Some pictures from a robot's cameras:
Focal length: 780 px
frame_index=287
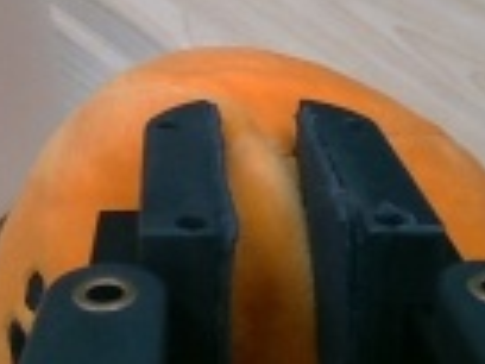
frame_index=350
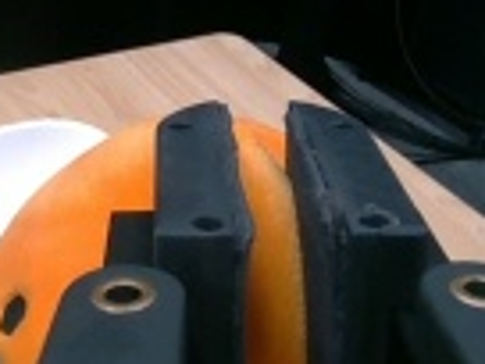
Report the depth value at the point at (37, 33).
From where the picture was taken, the point at (37, 33) is about 163.0 centimeters away.

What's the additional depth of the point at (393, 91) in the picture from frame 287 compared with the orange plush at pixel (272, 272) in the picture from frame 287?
With the orange plush at pixel (272, 272) in the picture from frame 287 set to zero depth, the point at (393, 91) in the picture from frame 287 sits at 22.3 centimeters.

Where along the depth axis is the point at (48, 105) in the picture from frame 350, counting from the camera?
The camera sees the point at (48, 105) in the picture from frame 350 at a depth of 67.2 centimeters.

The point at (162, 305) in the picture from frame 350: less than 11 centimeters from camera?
yes

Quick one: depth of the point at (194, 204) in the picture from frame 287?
The range from the camera to the point at (194, 204) in the picture from frame 287 is 8.0 centimeters.

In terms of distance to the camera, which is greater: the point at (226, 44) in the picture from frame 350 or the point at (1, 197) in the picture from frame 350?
Comparing how far the point at (226, 44) in the picture from frame 350 and the point at (1, 197) in the picture from frame 350 are from the camera, the farther is the point at (226, 44) in the picture from frame 350.

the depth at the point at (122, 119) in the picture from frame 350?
The point at (122, 119) in the picture from frame 350 is at a depth of 67.2 centimeters.

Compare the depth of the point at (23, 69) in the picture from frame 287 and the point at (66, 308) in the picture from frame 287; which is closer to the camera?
Comparing the point at (23, 69) in the picture from frame 287 and the point at (66, 308) in the picture from frame 287, the smaller distance from the camera belongs to the point at (66, 308) in the picture from frame 287.

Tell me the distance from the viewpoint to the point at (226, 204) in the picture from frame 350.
The range from the camera to the point at (226, 204) in the picture from frame 350 is 8.3 centimeters.

